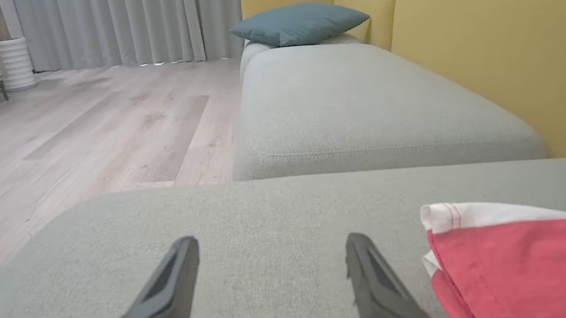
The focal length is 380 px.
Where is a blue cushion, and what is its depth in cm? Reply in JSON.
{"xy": [302, 21], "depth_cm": 160.5}
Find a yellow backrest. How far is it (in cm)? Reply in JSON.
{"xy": [546, 36], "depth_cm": 68.7}
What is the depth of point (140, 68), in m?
3.40
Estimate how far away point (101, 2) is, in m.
3.31
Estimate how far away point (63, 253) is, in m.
0.38
